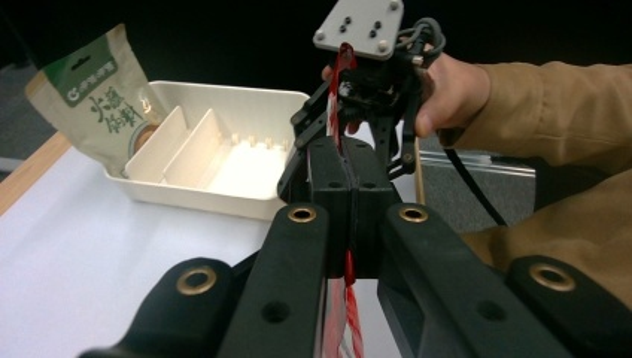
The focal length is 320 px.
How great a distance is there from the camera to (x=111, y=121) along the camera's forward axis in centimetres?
37.3

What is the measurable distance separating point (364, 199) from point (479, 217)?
51.36 inches

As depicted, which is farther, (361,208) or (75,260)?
(75,260)

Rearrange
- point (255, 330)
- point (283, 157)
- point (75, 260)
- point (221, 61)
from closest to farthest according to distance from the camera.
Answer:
1. point (255, 330)
2. point (75, 260)
3. point (283, 157)
4. point (221, 61)

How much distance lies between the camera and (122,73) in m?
0.378

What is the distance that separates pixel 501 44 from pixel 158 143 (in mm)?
852

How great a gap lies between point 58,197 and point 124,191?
10.8 centimetres

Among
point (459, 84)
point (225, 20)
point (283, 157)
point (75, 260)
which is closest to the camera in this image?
point (459, 84)

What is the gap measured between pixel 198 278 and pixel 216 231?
328 millimetres

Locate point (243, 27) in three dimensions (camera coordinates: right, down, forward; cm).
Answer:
(-19.2, -40.9, 87.3)

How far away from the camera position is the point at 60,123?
31.5cm

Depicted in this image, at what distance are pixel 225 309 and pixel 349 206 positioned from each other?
4.2 centimetres

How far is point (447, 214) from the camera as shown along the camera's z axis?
124.8cm

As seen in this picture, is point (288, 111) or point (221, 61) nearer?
point (288, 111)

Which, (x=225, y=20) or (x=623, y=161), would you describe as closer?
(x=623, y=161)

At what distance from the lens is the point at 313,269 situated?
60mm

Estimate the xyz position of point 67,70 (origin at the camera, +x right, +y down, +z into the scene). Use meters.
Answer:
(-0.244, -0.106, 0.317)

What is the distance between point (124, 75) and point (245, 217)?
0.222 m

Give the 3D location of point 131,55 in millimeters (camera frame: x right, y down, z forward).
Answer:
(-217, -145, 381)

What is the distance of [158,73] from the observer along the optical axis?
42.21 inches

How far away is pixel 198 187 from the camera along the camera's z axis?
416 mm

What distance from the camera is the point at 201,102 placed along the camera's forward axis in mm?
431

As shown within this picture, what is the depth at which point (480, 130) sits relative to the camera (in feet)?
0.951
